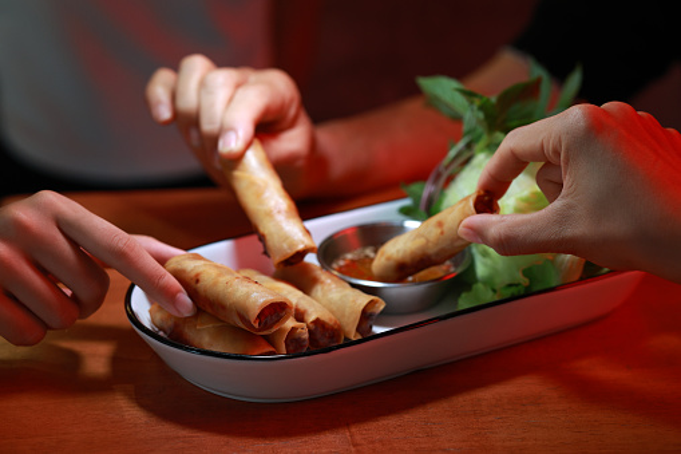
**Range to the dipping sauce (m)? Digits only.**
0.547

**Looking at the picture, what's the actual width of the crispy spring roll wrapper at (430, 240) (m)? Digits only.**
0.021

**Tell me the distance from the viewpoint to the crispy spring roll wrapper at (430, 240). Answer in m. Digits only.**
0.489

